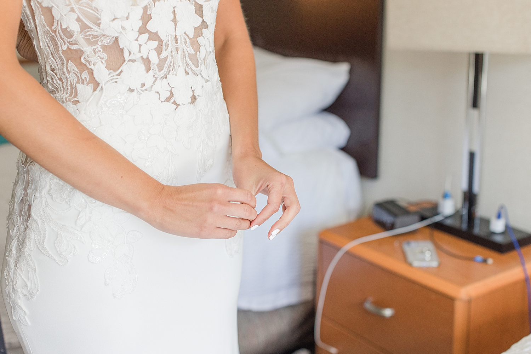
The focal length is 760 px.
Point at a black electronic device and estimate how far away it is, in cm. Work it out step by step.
Position in the image: (393, 215)
Edge pixels: (372, 211), (420, 220)
Apparent size = √((420 − 372)² + (220 − 211)²) = 49 px
Physical size ≈ 15.0 cm
Distance from the camera = focal length × physical size / apparent size = 760 × 15.0 / 49 = 232.7 cm
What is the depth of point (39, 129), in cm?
133.2
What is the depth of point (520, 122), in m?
2.22
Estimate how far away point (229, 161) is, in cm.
162.2
